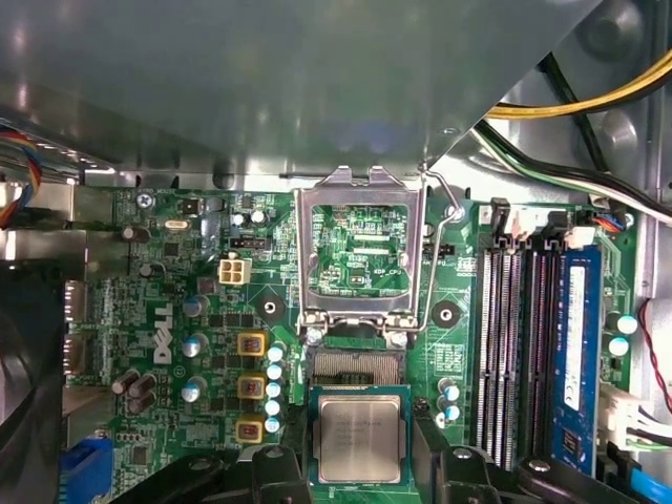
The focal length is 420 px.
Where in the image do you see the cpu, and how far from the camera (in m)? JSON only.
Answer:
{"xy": [359, 442], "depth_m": 0.152}

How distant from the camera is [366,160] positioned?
15.1cm

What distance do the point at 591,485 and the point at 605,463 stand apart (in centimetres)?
7.7

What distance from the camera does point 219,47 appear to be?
2.75 inches

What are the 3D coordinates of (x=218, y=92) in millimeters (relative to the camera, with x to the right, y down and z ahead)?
(-25, -36, 90)

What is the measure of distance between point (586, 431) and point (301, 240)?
0.126 m

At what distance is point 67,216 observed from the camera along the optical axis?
0.153 metres

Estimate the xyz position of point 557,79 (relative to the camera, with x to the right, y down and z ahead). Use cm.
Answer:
(9.9, -8.0, 18.2)

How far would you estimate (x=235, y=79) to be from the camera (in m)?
0.083

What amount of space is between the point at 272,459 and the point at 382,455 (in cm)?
5.9

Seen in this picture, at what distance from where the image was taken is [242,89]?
0.088 m

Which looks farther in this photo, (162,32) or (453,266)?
(453,266)

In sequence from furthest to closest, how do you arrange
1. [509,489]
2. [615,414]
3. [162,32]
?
[615,414], [509,489], [162,32]

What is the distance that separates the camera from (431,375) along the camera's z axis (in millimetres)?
179

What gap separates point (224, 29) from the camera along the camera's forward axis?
64mm

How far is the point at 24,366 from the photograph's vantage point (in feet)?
0.405

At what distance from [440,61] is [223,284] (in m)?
0.135

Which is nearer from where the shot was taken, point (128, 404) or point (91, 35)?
point (91, 35)
